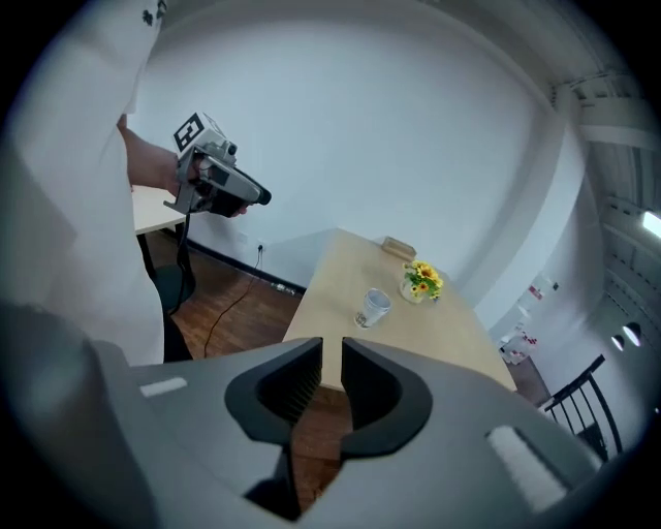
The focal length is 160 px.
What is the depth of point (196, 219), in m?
1.293
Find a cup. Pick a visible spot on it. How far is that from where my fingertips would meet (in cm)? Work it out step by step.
Where the fingertips would meet: at (322, 336), depth ≈ 10.7 cm
Cup: at (374, 307), depth ≈ 37.8 cm
Ahead = object depth - fingertip depth = 37.8 - 10.7 = 27.1 cm
Right of the fingertips ≈ 11.3 cm
Down from the fingertips ≈ 5.9 cm
Distance = √(ahead² + right² + down²) = √(27.1² + 11.3² + 5.9²) = 29.9 cm
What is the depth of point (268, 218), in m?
1.173
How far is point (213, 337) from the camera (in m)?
0.871
